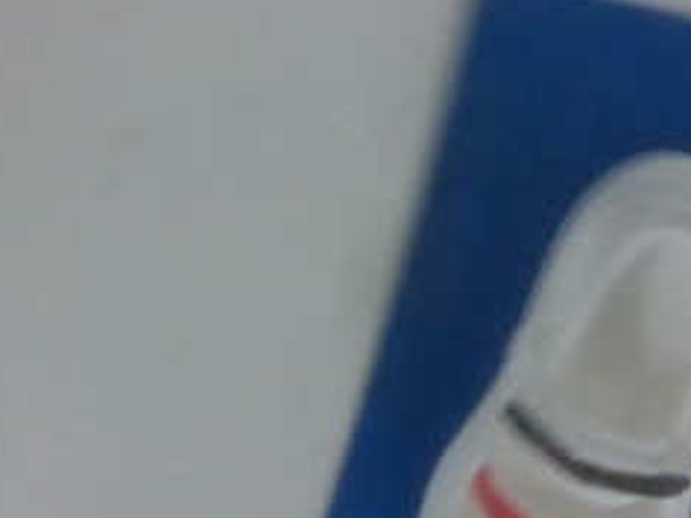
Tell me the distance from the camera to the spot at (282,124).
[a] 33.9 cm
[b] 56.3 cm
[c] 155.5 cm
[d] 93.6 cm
[a] 33.9 cm
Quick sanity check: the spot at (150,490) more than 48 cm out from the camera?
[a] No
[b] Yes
[a] No
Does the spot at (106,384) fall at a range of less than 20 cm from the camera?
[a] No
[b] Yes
[a] No
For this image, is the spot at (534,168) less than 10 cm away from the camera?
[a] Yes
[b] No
[b] No
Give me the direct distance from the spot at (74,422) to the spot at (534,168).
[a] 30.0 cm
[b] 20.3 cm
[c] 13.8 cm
[c] 13.8 cm
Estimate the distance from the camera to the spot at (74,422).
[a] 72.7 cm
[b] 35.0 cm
[b] 35.0 cm
